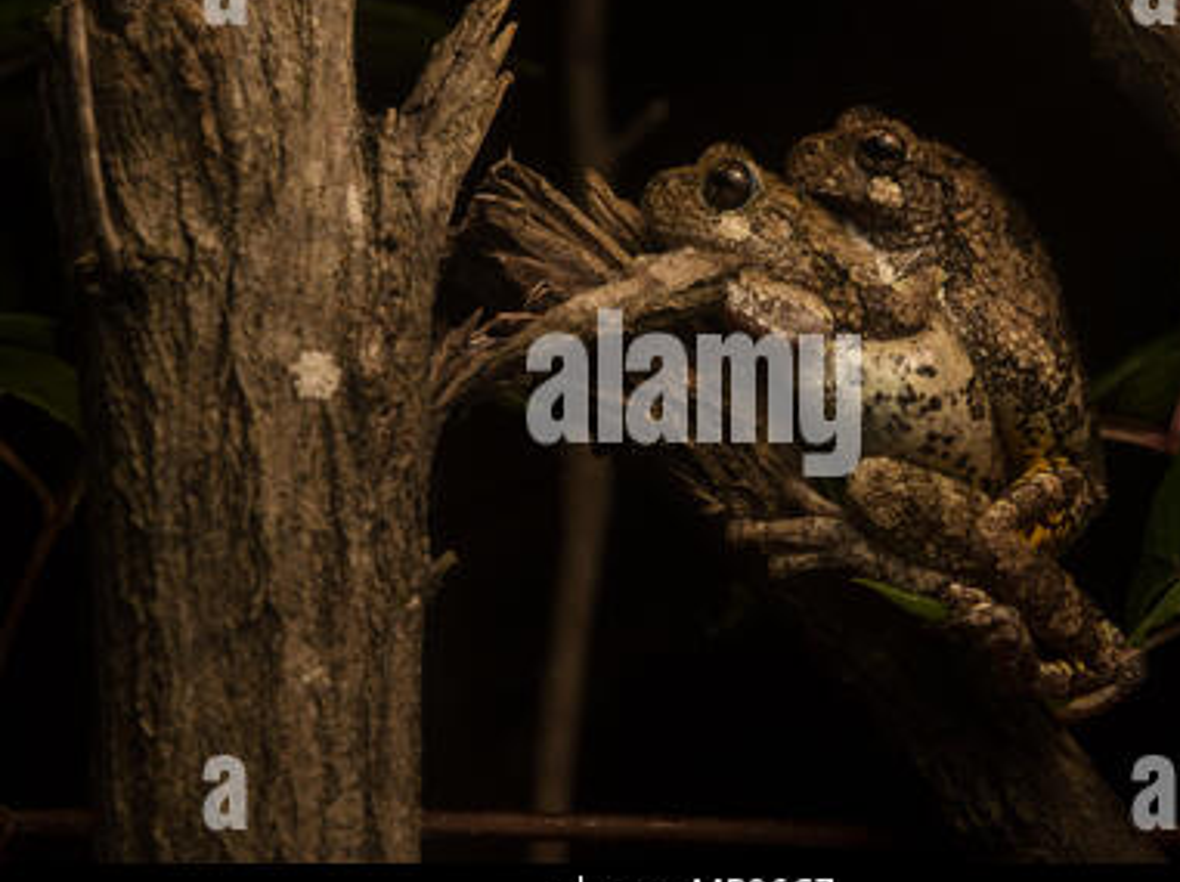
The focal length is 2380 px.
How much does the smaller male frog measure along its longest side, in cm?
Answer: 4.4
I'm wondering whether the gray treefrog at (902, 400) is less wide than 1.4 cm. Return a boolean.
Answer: False
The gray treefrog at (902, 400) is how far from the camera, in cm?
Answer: 21.6
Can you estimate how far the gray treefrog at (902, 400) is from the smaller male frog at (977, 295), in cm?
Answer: 1.4
